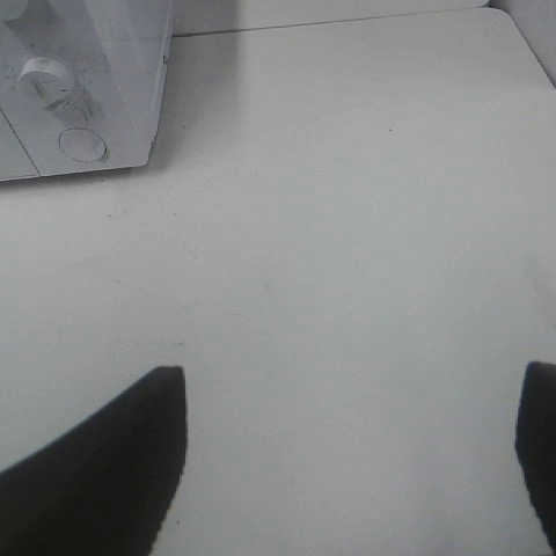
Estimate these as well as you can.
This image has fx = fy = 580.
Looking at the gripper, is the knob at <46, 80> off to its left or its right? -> Left
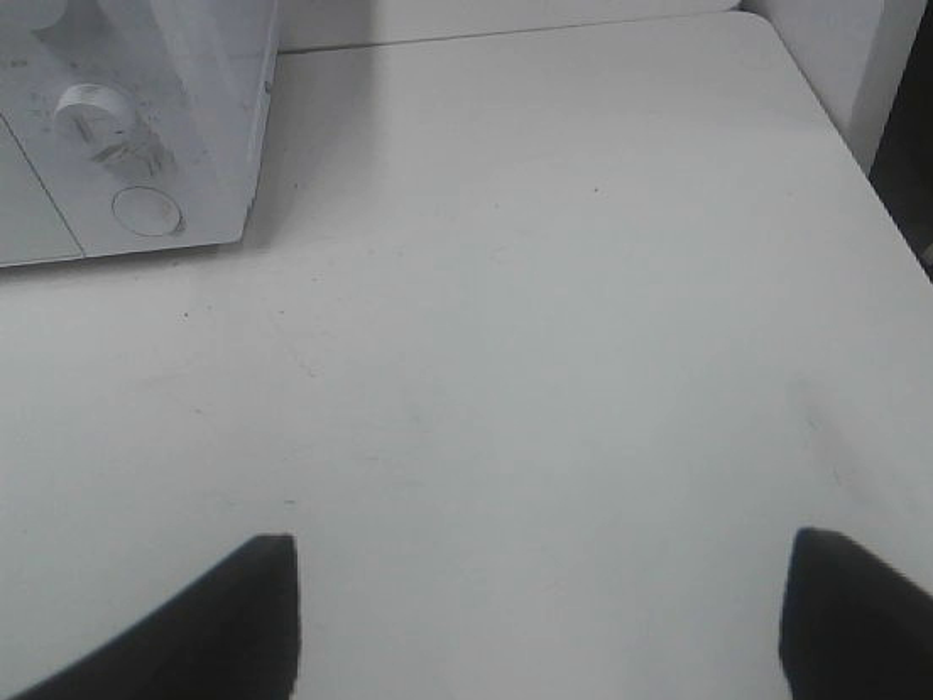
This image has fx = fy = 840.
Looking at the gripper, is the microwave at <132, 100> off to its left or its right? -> Left
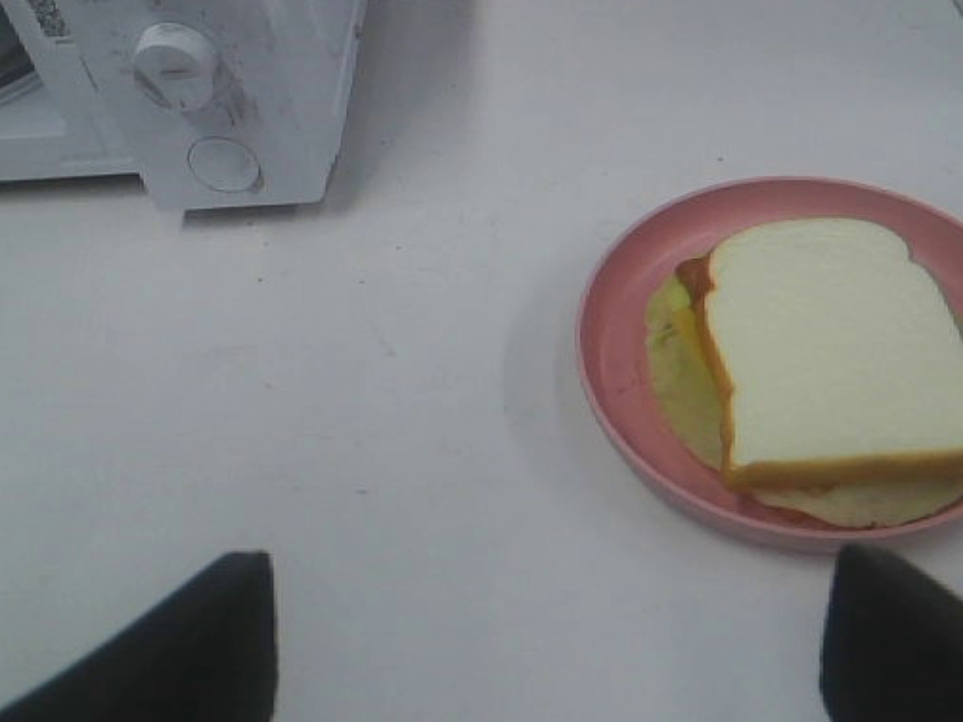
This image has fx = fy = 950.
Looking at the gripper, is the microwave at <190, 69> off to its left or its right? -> Left
